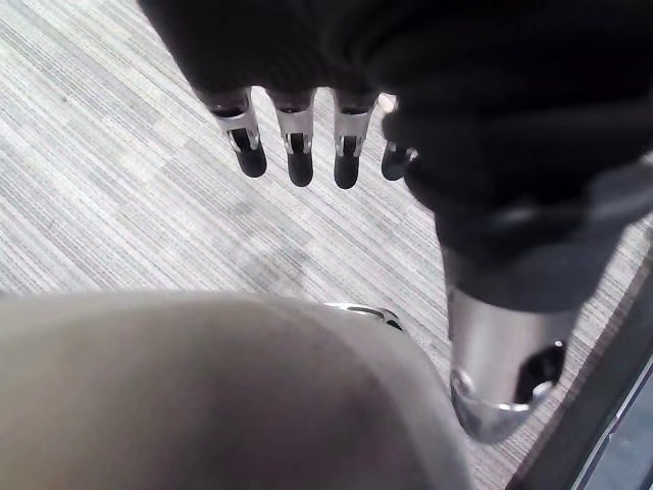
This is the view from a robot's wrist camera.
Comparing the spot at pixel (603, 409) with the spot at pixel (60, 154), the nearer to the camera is the spot at pixel (603, 409).
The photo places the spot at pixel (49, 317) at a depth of 15.2 centimeters.
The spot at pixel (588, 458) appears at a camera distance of 45.3 centimeters.
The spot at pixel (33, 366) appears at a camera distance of 12.1 centimeters.
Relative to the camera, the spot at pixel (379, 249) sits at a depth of 62.1 centimeters.
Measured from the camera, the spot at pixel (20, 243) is 60.6 centimeters away.
